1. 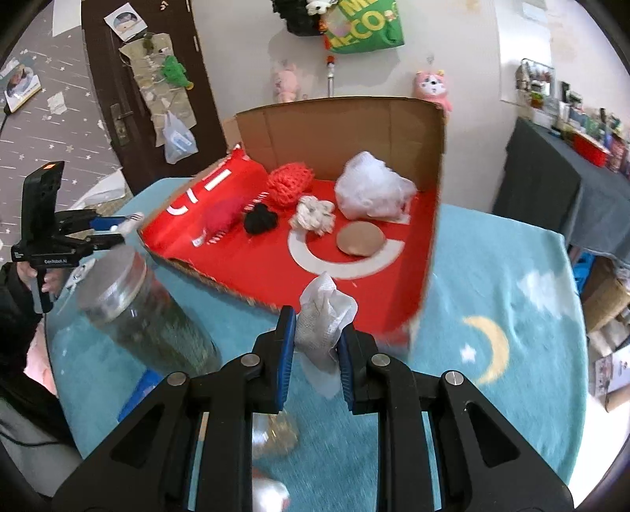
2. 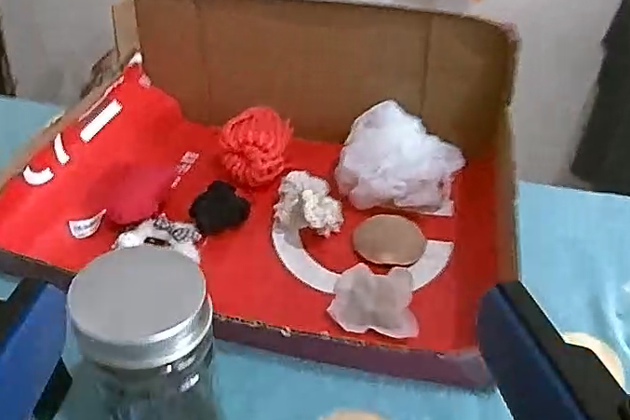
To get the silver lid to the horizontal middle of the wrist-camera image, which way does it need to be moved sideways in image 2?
right
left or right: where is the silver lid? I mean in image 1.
left
